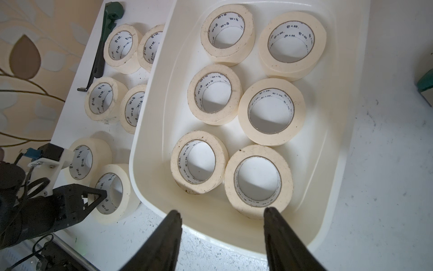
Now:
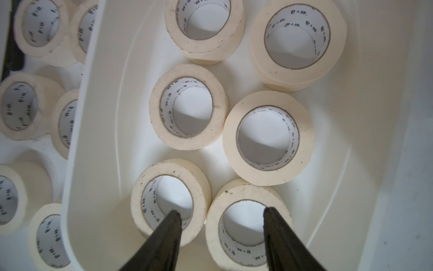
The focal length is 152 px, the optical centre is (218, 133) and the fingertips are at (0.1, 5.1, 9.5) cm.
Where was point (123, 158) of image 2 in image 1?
[165, 132]
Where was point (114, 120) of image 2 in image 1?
[163, 103]
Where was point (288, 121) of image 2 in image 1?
[287, 100]
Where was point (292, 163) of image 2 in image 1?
[289, 127]
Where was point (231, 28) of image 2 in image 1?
[244, 39]
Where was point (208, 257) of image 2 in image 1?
[225, 200]
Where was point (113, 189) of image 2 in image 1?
[158, 153]
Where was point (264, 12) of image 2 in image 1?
[267, 28]
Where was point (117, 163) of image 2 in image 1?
[161, 135]
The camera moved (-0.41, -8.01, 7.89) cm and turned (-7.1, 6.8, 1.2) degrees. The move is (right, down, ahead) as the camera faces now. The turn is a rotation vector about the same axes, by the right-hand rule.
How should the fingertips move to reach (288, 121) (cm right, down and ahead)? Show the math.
Match in image 1: (287, 100)
Lens distortion: small, but non-square pixels can throw off triangulation
Depth ~ 21.4 cm
Right of the camera ~ 9.8 cm
Down from the camera ~ -1.5 cm
From the fingertips = (right, down, depth) - fingertips = (9.8, -1.5, 21.4) - (0.1, 5.1, 9.5) = (9.7, -6.6, 11.9) cm
Would the fingertips close on that exact spot? no
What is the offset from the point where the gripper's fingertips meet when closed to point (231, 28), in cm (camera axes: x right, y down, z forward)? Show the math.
Match in image 1: (244, 39)
Lens distortion: small, but non-square pixels can throw off triangulation
Depth ~ 21.0 cm
Right of the camera ~ 1.7 cm
Down from the camera ~ -13.5 cm
From the fingertips = (right, down, depth) - fingertips = (1.7, -13.5, 21.0) - (0.1, 5.1, 9.5) = (1.6, -18.6, 11.5) cm
Would the fingertips close on that exact spot? no
